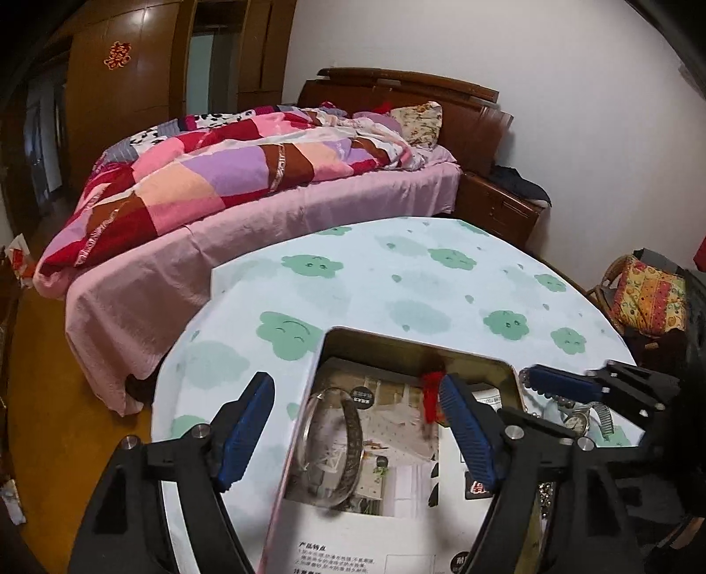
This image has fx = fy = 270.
Q1. Let me know whether the spot at pixel (270, 236) is farther from the camera than 1000 mm.
A) Yes
B) No
A1. B

Q2. Is the spot at pixel (451, 206) nearer the camera than the spot at pixel (503, 335), or is it the reverse?
A) the spot at pixel (451, 206)
B) the spot at pixel (503, 335)
A2. B

Q3. What's the range from the camera to the spot at pixel (397, 179)?
A) 4078 mm
B) 1104 mm
C) 2638 mm
D) 1706 mm
A3. B

Q4. the spot at pixel (345, 157) or the spot at pixel (471, 375) nearer to camera
A) the spot at pixel (471, 375)
B) the spot at pixel (345, 157)
A4. A

